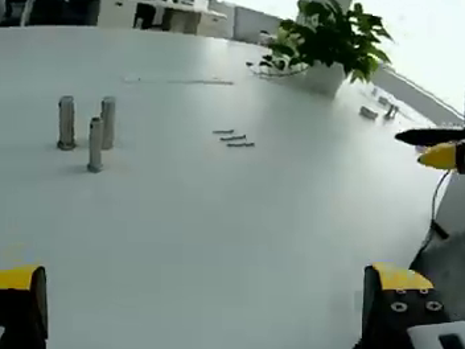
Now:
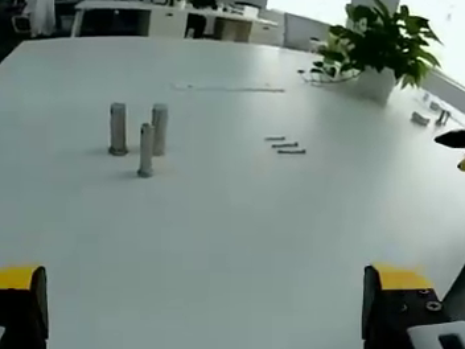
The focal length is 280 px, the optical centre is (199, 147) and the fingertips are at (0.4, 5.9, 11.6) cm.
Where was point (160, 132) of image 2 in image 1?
[109, 126]
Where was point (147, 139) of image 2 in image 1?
[96, 133]
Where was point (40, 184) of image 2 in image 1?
out of view
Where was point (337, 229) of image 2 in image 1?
[290, 223]
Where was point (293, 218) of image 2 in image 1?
[245, 213]
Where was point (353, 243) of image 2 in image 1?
[307, 237]
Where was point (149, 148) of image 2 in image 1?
[98, 143]
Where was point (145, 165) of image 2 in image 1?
[95, 160]
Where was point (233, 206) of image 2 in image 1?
[184, 201]
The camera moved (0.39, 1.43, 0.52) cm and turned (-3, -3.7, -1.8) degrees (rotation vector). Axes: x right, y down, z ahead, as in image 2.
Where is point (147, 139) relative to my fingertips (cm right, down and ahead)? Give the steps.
In image 1: (96, 133)
Lens distortion: too large to triangulate
Estimated depth ≈ 29.9 cm
Right of the camera ≈ -5.7 cm
Down from the camera ≈ -0.9 cm
Offset = (right, down, depth) - fingertips = (-5.7, -0.9, 29.9) - (0.4, 5.9, 11.6) = (-6.1, -6.8, 18.3) cm
Between the fingers? no
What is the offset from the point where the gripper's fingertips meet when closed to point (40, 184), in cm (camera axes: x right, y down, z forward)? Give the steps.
In image 1: out of view, so can't triangulate
Estimated depth ≈ 27.8 cm
Right of the camera ≈ -18.1 cm
Down from the camera ≈ 4.1 cm
Offset = (right, down, depth) - fingertips = (-18.1, 4.1, 27.8) - (0.4, 5.9, 11.6) = (-18.5, -1.8, 16.2) cm
Between the fingers? no
